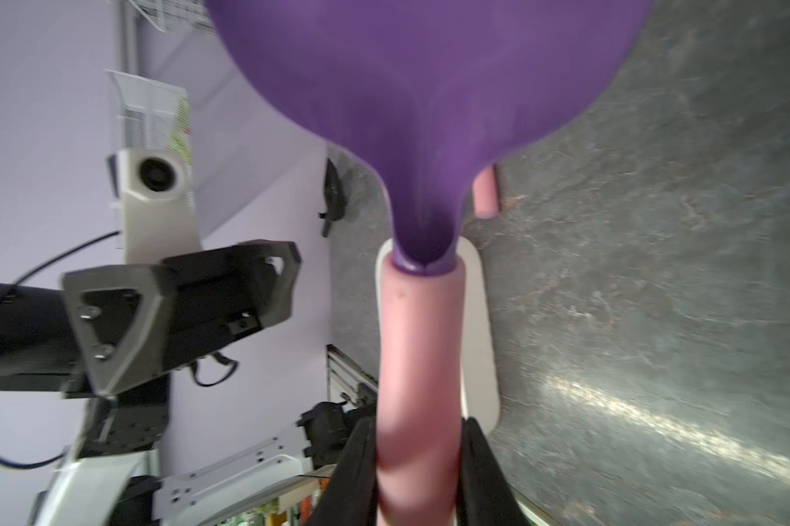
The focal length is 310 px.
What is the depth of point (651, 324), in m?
0.230
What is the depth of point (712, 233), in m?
0.200
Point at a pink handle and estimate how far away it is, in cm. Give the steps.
Location: (433, 447)
Edges: (378, 399), (460, 401)
Size in the image = sqrt((460 - 378)^2 + (401 - 399)^2) = 82 px
Real size ≈ 1.9 cm
Depth = focal length * real size / size in the image = 310 * 1.9 / 82 = 7.2 cm
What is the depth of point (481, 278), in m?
0.364
